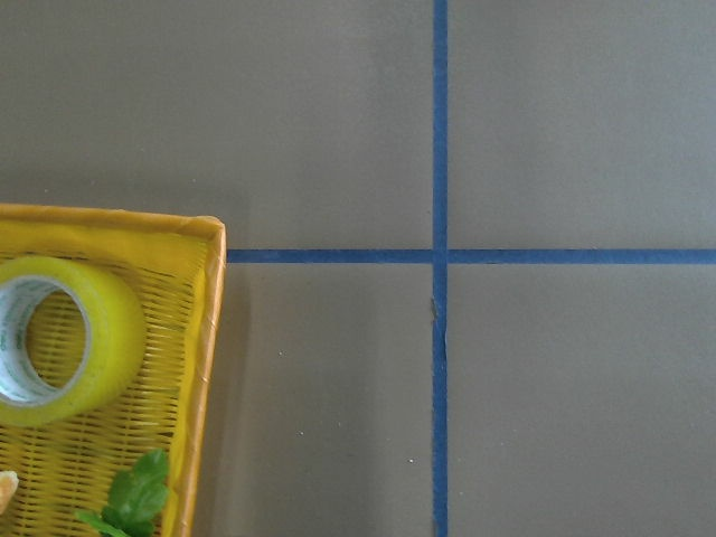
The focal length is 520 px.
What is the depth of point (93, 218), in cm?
32.4
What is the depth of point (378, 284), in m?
0.37
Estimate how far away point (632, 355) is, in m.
0.35
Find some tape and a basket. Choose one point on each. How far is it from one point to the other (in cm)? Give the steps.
Tape: at (110, 308), depth ≈ 33.7 cm
Basket: at (170, 257), depth ≈ 35.2 cm
Offset across the image ≈ 4.7 cm
Depth offset = 35.2 − 33.7 = 1.5 cm
Straight-line distance = √(offset across the image² + depth offset²) = √(4.7² + 1.5²) = 4.9 cm
